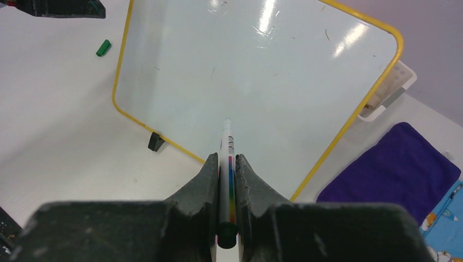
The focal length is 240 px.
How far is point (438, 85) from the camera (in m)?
0.543
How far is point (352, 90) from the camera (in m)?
0.277
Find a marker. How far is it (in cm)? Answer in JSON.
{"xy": [227, 228], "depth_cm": 9.2}
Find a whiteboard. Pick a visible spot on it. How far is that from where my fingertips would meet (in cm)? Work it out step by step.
Where the fingertips would meet: at (227, 158), depth ~ 15.0 cm
Whiteboard: at (274, 64), depth ~ 29.8 cm
Ahead = object depth - fingertip depth = 29.8 - 15.0 = 14.8 cm
Right of the fingertips ~ 5.7 cm
Down from the fingertips ~ -10.2 cm
Total distance = sqrt(ahead**2 + right**2 + down**2) = sqrt(14.8**2 + 5.7**2 + (-10.2)**2) = 18.9 cm
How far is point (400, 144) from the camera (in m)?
0.476
